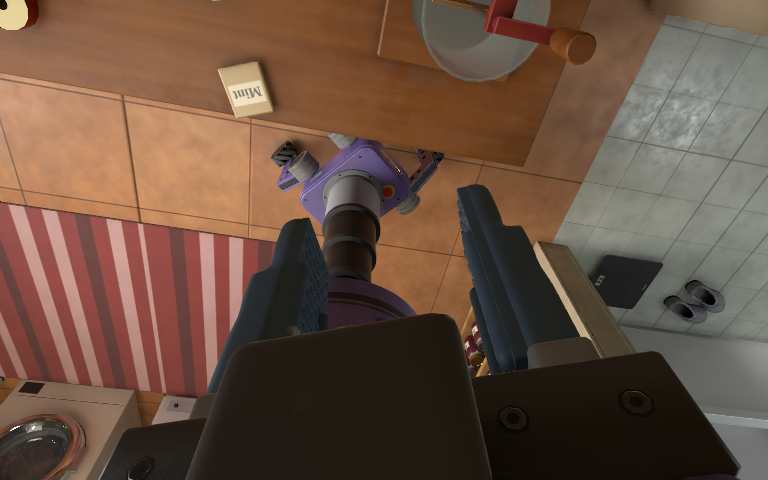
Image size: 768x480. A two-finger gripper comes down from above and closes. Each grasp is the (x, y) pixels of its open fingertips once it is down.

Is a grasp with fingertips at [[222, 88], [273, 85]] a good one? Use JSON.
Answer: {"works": true}

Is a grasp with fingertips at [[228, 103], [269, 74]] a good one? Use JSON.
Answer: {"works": true}

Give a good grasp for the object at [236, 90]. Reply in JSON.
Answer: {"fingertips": [[222, 93], [274, 83]]}

